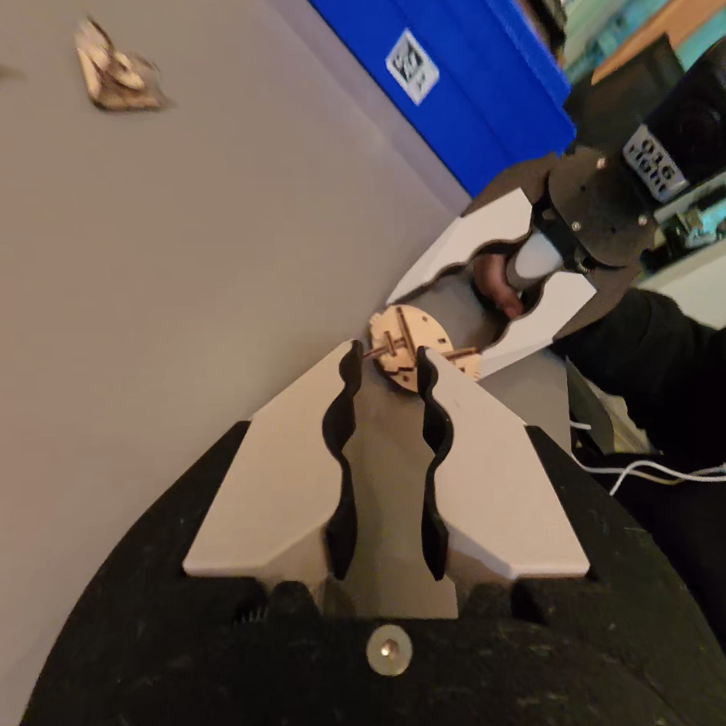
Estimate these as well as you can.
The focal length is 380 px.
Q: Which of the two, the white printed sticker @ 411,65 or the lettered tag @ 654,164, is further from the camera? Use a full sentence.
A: Checking the white printed sticker @ 411,65 against the lettered tag @ 654,164, the farther from the camera turns out to be the white printed sticker.
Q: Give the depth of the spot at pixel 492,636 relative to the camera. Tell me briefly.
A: The depth of the spot at pixel 492,636 is 4.8 cm.
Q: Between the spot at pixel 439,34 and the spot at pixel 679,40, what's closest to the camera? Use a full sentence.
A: Of the two, the spot at pixel 439,34 and the spot at pixel 679,40, the one nearest the camera is the spot at pixel 439,34.
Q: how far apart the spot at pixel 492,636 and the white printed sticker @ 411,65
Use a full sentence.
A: A straight line from the spot at pixel 492,636 to the white printed sticker @ 411,65 would be 41.7 cm long.
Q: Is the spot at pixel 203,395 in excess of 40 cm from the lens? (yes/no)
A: No
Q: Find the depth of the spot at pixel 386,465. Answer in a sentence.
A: The distance between the camera and the spot at pixel 386,465 comes out to 18.1 cm.
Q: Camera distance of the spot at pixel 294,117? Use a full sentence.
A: In this image, the depth of the spot at pixel 294,117 is roughly 26.2 cm.
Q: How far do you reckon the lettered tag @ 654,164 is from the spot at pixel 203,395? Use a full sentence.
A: The Euclidean distance from the lettered tag @ 654,164 to the spot at pixel 203,395 measures 24.7 cm.
